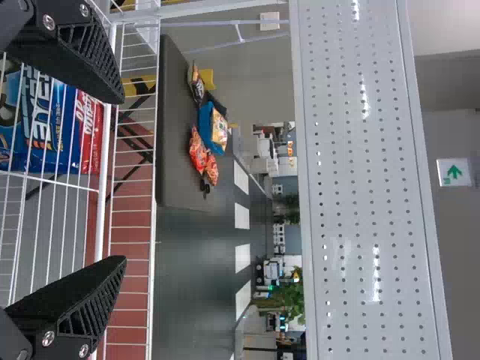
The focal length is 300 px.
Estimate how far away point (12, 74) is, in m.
0.44
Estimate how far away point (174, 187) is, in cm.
130.5
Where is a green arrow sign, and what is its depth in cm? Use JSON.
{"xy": [454, 172], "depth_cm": 230.0}
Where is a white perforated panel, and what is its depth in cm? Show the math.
Location: (359, 180)
Edges: (299, 184), (429, 176)
Size in pixels = sqrt((429 - 299)^2 + (184 - 176)^2) = 130 px
Physical size: about 19.0 cm
Distance = focal length * physical size / size in pixels = 300 * 19.0 / 130 = 43.8 cm
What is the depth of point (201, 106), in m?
1.69
